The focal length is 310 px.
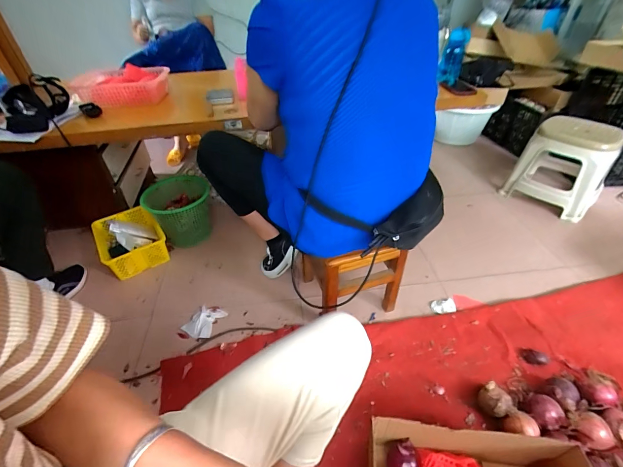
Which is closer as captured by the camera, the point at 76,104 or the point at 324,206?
the point at 324,206

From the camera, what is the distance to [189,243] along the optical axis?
1.306 m

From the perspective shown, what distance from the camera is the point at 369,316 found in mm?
1003

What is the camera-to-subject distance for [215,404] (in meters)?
0.407

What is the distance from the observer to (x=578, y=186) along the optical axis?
4.214ft

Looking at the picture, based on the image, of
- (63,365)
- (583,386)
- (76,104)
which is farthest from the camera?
(76,104)

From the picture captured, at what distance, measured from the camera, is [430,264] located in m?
1.153

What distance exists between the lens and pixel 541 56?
1.844 meters

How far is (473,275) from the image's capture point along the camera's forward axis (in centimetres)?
113.0

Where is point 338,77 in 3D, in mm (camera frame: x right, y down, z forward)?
(46, -271, 539)

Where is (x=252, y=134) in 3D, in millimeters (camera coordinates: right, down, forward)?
(-283, -475, 1484)

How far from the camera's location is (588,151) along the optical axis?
4.043 ft

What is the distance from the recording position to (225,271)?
3.965ft

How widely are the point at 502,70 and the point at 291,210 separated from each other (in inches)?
67.99

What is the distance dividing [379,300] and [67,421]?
890 millimetres

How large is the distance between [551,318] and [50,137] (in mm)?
1672

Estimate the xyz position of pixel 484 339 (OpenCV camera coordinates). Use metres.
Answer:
(0.518, 0.317, 0.929)

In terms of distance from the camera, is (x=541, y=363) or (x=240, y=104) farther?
(x=240, y=104)

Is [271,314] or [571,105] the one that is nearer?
[271,314]

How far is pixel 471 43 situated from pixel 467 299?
1.679 metres

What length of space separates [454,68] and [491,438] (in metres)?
1.278

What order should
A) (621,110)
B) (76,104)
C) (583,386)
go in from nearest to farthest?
(583,386) < (76,104) < (621,110)

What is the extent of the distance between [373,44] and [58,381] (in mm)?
596
